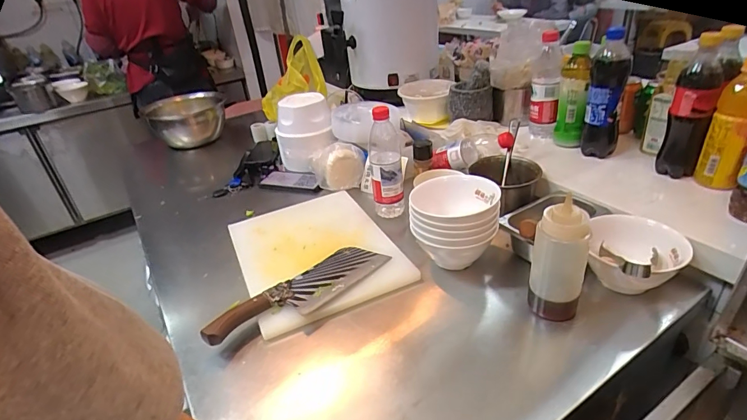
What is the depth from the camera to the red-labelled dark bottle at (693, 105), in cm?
77.1
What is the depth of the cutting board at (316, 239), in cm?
79.1
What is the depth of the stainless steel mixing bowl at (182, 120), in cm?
145.7
